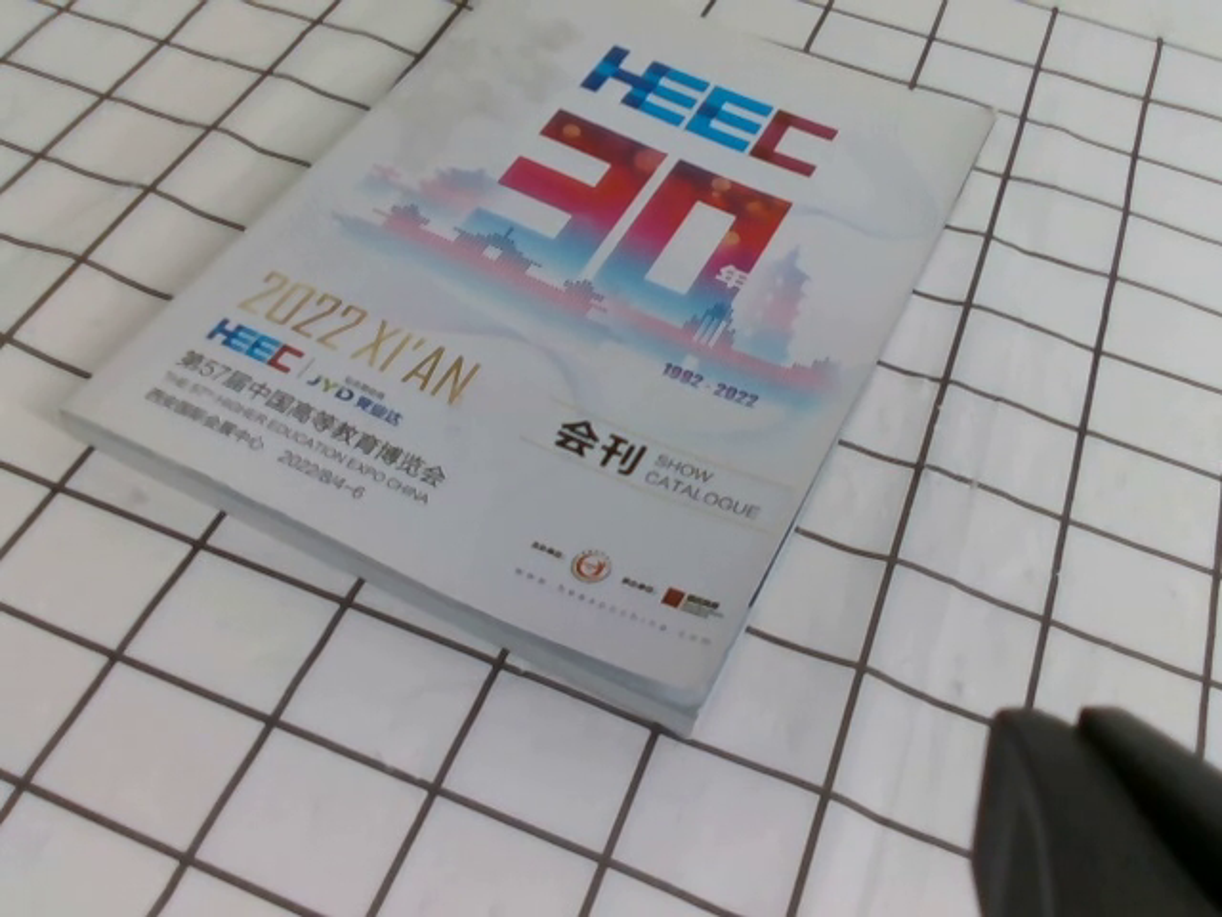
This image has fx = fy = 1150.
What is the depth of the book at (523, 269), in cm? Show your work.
Physical span ≈ 21.6 cm
Edges: (316, 166), (840, 428)
Span in pixels = sqrt((840 - 316)^2 + (428 - 166)^2) = 586 px
Depth = focal length * physical span / span in pixels = 1150 * 21.6 / 586 = 42.4 cm
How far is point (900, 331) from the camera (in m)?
0.423
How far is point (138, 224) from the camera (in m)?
0.426
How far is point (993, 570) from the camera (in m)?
0.371
